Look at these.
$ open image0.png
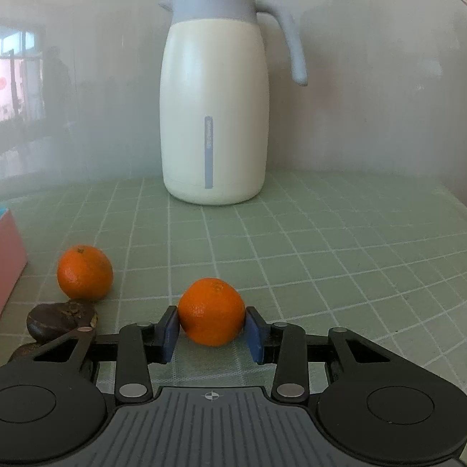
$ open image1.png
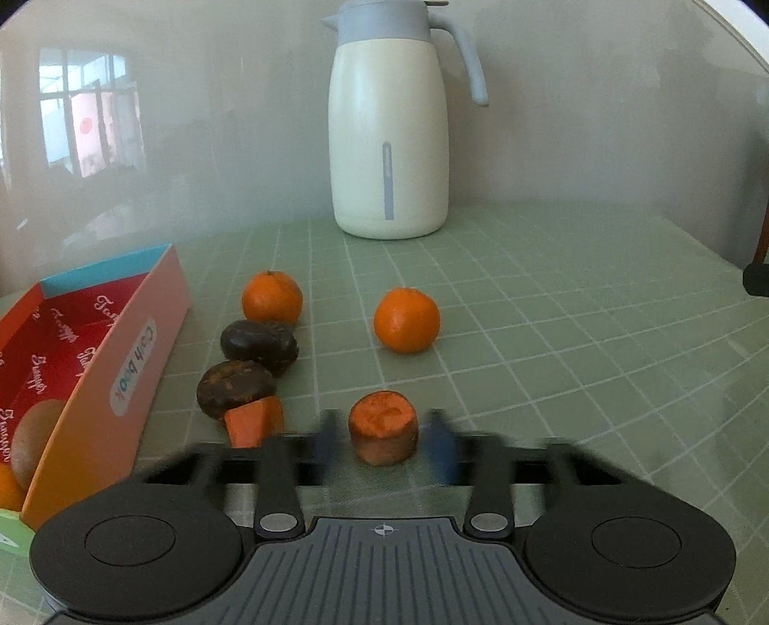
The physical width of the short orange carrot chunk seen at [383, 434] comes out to 28 millimeters.
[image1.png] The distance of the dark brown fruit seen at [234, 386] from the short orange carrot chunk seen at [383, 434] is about 74 millimeters.
